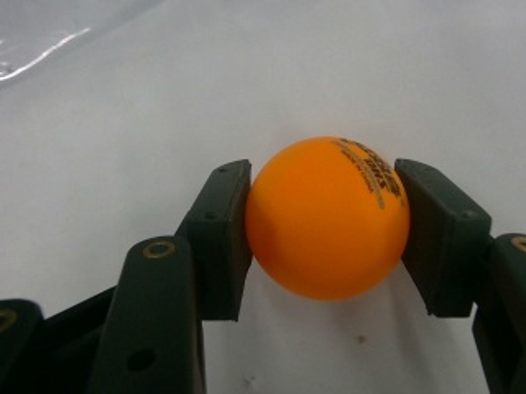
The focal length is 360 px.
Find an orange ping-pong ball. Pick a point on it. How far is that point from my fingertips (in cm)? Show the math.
Where the fingertips would meet: at (325, 217), depth ≈ 11.2 cm
Orange ping-pong ball: at (324, 219), depth ≈ 8.1 cm
Forward = object depth - fingertip depth = 8.1 - 11.2 = -3.1 cm
Right of the fingertips ≈ -0.3 cm
Down from the fingertips ≈ -0.1 cm
Total distance = sqrt(forward^2 + right^2 + down^2) = sqrt((-3.1)^2 + (-0.3)^2 + (-0.1)^2) = 3.1 cm
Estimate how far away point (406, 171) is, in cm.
9.4
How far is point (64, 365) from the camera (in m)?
0.06
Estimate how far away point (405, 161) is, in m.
0.11
